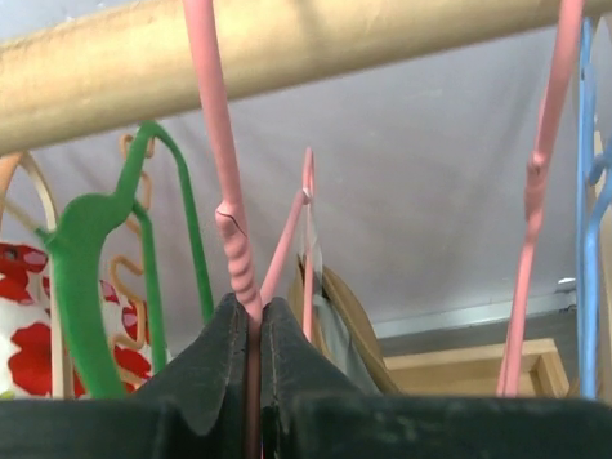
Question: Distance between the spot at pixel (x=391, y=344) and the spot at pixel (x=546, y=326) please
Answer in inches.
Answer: 7.0

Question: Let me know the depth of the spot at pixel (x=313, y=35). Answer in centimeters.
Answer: 11.8

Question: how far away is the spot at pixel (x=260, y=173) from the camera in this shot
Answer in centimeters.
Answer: 50.4

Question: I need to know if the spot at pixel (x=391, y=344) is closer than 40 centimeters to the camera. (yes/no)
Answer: no

